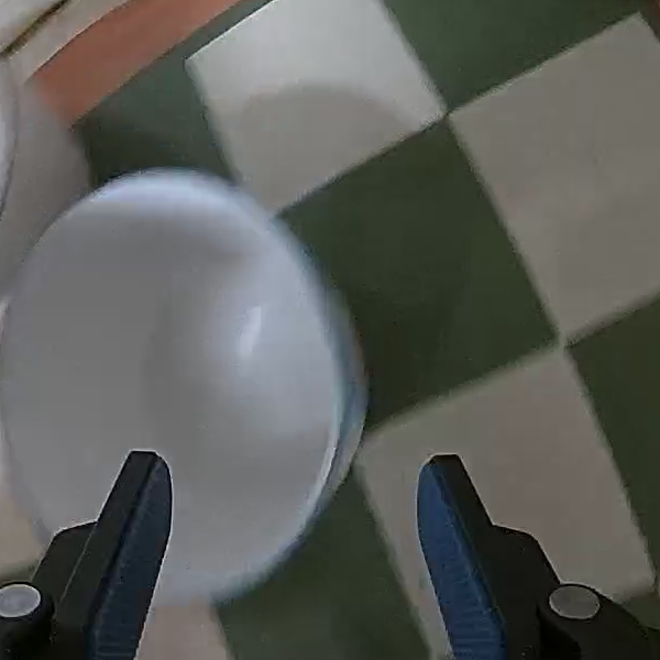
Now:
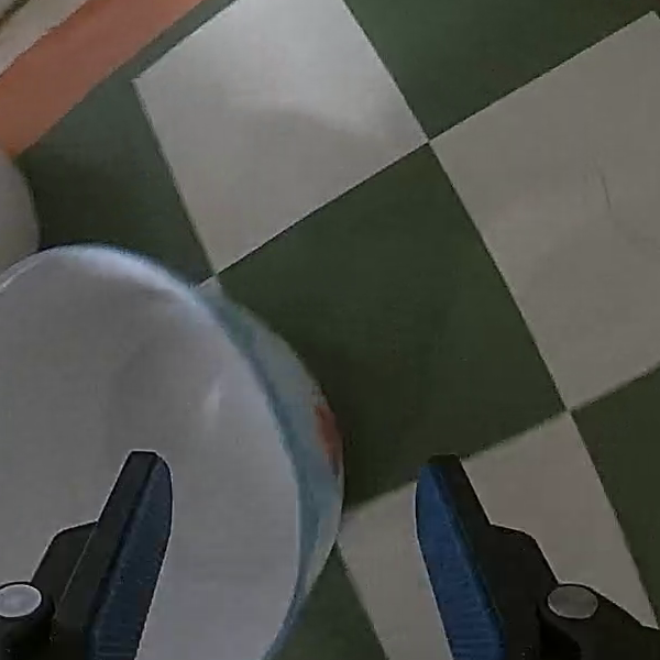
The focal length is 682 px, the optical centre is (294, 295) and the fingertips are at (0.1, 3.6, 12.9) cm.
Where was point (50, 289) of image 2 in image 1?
[108, 235]
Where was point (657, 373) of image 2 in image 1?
[641, 313]
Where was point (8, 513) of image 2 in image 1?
[58, 439]
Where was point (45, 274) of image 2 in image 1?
[104, 221]
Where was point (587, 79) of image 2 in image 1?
[583, 68]
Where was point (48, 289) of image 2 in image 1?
[106, 235]
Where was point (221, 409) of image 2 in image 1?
[257, 342]
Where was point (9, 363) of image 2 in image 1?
[65, 299]
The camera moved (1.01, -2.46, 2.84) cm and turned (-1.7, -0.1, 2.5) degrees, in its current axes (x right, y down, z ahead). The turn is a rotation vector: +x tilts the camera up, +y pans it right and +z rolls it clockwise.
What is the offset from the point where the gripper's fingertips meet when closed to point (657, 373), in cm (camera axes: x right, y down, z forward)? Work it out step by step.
Match in image 1: (641, 313)
Lens distortion: too large to triangulate
Estimated depth ≈ 15.5 cm
Right of the camera ≈ 9.2 cm
Down from the camera ≈ 2.0 cm
Offset = (right, down, depth) − fingertips = (9.2, 2.0, 15.5) − (0.1, 3.6, 12.9) = (9.1, -1.6, 2.6) cm
Would the fingertips close on that exact spot? no
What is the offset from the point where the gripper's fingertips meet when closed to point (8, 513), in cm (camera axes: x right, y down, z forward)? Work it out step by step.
Match in image 1: (58, 439)
Lens distortion: too large to triangulate
Estimated depth ≈ 17.8 cm
Right of the camera ≈ -8.3 cm
Down from the camera ≈ 6.3 cm
Offset = (right, down, depth) − fingertips = (-8.3, 6.3, 17.8) − (0.1, 3.6, 12.9) = (-8.4, 2.7, 4.9) cm
Would the fingertips close on that exact spot? no
